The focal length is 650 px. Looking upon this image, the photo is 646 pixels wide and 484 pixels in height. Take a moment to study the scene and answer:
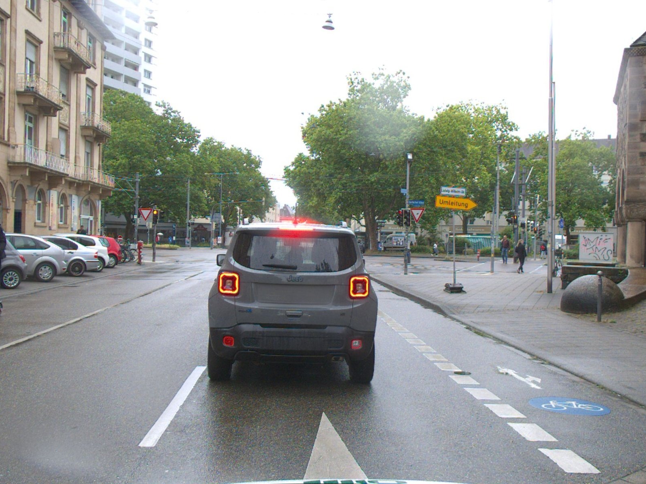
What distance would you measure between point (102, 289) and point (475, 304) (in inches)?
449

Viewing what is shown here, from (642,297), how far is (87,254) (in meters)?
19.3

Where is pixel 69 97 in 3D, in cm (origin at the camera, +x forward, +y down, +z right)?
(4106, -871, -1599)

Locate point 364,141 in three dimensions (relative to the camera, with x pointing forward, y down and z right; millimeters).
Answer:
(73664, -10790, 4721)

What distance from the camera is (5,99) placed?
31962mm

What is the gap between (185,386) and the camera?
6.33m

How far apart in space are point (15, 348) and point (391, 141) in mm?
65010

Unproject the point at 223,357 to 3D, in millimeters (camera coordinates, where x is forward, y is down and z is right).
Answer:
(6475, 1094, -990)

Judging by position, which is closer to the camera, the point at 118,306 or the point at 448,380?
the point at 448,380

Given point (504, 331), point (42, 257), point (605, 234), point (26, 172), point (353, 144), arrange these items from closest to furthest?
1. point (504, 331)
2. point (42, 257)
3. point (26, 172)
4. point (605, 234)
5. point (353, 144)

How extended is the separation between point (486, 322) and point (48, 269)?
15.2 meters

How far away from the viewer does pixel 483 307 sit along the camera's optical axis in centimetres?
1484

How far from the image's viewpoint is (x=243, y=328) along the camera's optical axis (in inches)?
251

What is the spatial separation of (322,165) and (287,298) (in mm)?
70597

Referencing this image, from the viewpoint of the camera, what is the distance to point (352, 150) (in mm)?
73092

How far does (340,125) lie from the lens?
74931 mm

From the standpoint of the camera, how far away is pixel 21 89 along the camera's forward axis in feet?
110

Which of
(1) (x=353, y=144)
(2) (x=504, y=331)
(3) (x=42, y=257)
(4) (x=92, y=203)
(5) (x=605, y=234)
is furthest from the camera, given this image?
(1) (x=353, y=144)

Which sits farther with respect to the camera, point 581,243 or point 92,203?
point 92,203

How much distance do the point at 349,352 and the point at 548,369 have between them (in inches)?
127

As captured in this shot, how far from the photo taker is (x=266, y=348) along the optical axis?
250 inches

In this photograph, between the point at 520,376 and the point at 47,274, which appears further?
the point at 47,274

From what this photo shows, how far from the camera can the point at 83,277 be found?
24.9m
